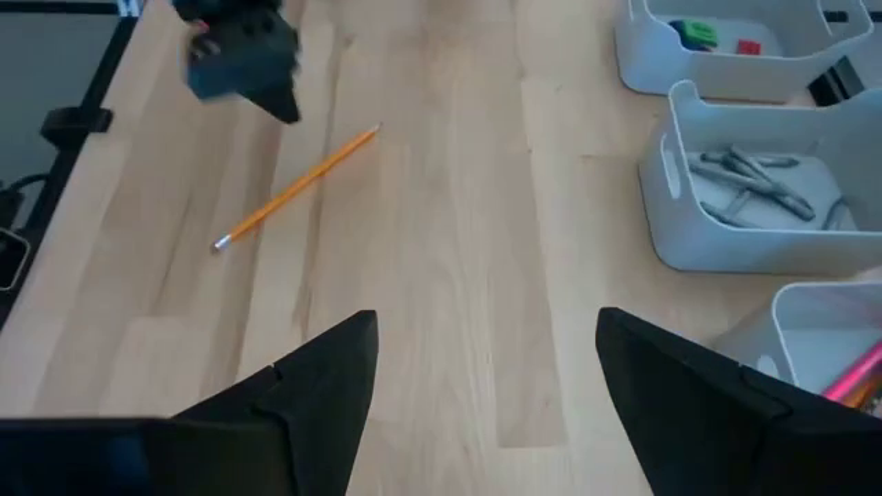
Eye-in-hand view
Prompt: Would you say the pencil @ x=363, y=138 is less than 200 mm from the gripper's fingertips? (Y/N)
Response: N

